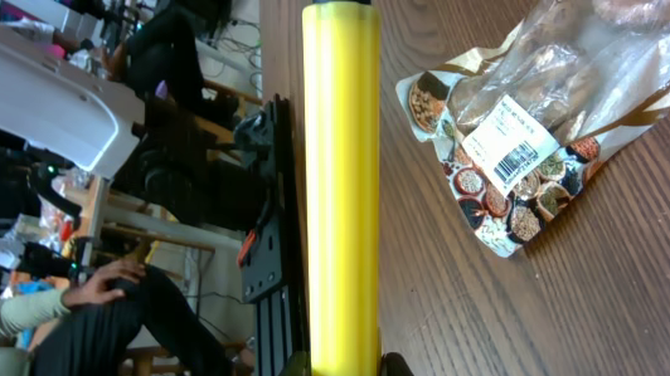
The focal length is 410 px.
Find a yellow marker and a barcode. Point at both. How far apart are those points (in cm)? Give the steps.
Yellow marker: at (340, 23), depth ≈ 7.1 cm
Barcode: at (523, 156), depth ≈ 22.4 cm
Offset across the image ≈ 9.6 cm
Depth offset = 22.4 - 7.1 = 15.3 cm
Straight-line distance = √(offset across the image² + depth offset²) = √(9.6² + 15.3²) = 18.1 cm
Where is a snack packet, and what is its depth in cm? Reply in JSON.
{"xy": [528, 108], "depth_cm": 22.8}
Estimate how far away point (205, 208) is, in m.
0.39
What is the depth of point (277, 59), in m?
0.58
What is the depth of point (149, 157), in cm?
34.8
